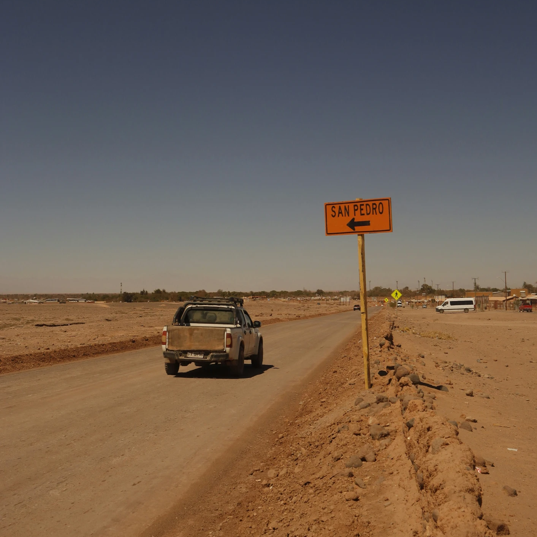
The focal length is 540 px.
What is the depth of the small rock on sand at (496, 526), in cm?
393.8
